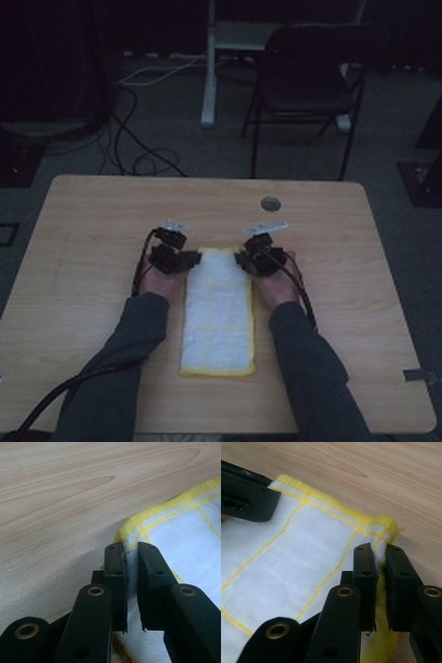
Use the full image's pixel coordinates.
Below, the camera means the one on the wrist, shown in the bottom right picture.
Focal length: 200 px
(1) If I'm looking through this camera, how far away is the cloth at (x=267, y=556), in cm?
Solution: 11.1 centimetres
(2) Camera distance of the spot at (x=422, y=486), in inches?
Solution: 5.6 inches
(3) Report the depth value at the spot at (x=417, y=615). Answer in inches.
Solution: 2.7 inches
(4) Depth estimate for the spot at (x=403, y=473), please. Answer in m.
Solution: 0.151 metres
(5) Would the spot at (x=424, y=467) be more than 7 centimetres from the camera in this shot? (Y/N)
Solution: Y
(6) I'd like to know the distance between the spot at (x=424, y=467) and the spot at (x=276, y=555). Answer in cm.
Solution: 13.0 centimetres
